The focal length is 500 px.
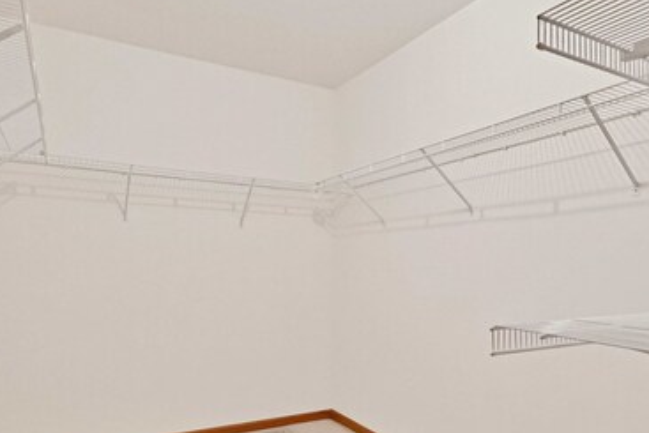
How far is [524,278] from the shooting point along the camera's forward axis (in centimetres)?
202

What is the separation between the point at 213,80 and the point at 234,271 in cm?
122

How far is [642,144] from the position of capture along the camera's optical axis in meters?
1.62

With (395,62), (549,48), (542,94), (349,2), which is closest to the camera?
(549,48)

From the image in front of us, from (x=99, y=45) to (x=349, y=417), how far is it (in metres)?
2.71

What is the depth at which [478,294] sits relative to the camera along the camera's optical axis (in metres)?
2.26

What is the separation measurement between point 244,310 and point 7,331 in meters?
1.25

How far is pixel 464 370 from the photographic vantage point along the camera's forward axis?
2306mm

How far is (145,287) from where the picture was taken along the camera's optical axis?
3103 millimetres

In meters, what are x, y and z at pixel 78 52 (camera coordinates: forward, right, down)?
(3.12, -1.34, -0.89)

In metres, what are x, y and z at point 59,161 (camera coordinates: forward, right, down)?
(2.96, -1.40, -0.27)

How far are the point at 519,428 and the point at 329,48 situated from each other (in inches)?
91.6

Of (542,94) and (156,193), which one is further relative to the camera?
(156,193)

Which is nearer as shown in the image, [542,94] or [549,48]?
[549,48]

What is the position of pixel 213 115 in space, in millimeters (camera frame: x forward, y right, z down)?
(3414, -684, -620)

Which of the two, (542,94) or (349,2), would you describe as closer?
(542,94)

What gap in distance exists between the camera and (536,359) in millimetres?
1919

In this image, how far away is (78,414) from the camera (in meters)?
2.87

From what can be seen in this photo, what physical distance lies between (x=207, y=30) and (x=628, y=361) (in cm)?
263

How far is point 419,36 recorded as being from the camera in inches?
113

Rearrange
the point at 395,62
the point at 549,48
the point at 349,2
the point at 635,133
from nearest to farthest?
1. the point at 549,48
2. the point at 635,133
3. the point at 349,2
4. the point at 395,62

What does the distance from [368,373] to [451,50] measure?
1.94 meters

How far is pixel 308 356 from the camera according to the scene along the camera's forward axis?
3.49 meters
